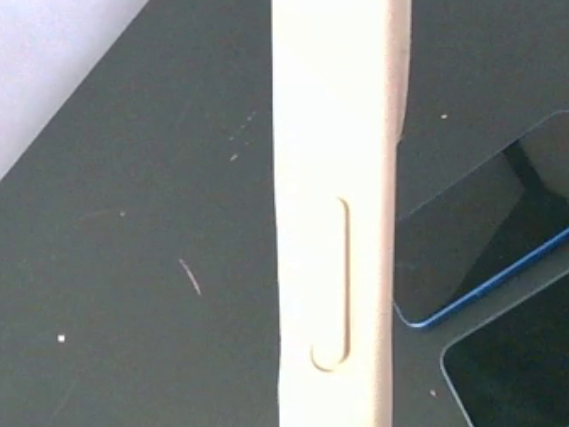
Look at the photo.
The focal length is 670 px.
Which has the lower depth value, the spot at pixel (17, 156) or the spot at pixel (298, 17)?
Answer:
The spot at pixel (298, 17).
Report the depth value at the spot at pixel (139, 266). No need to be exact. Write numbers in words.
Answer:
Five hundred thirty millimetres.
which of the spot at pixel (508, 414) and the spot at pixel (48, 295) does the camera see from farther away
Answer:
The spot at pixel (48, 295).
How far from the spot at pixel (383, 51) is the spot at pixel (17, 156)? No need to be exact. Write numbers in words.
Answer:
Seven hundred ninety-two millimetres.
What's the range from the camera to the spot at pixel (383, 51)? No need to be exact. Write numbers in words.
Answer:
Sixty-two millimetres.
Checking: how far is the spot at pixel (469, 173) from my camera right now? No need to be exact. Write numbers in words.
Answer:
Three hundred ninety-seven millimetres.
